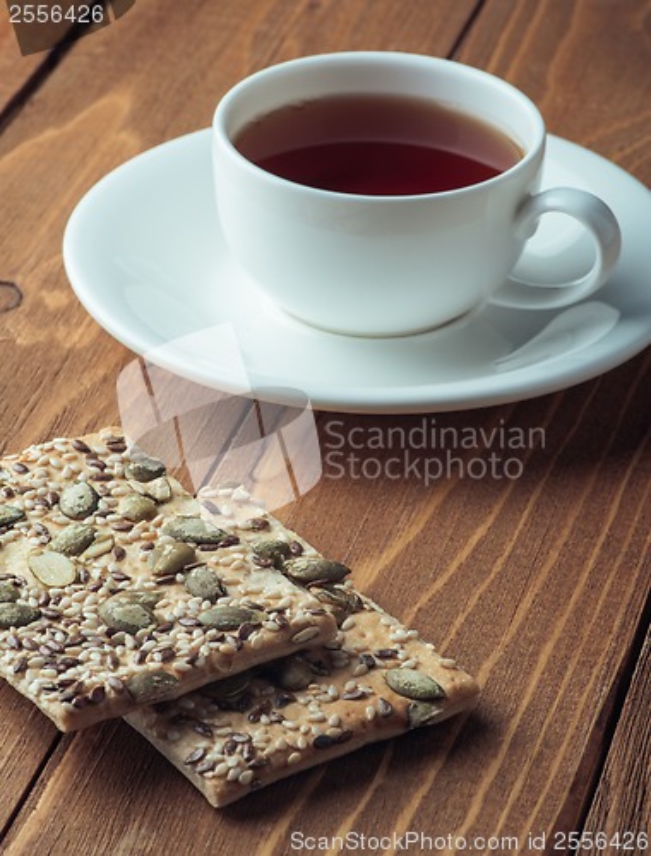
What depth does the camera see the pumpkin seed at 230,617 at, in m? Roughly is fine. Around 0.46 meters.
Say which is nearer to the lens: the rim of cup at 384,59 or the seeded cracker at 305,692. Pretty sure it's the seeded cracker.
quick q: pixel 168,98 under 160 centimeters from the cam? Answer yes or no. Yes.
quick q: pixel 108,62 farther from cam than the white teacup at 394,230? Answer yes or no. Yes.
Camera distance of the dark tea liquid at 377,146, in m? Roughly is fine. 0.58 meters.
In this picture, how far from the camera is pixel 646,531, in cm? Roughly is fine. That's 51 centimeters.
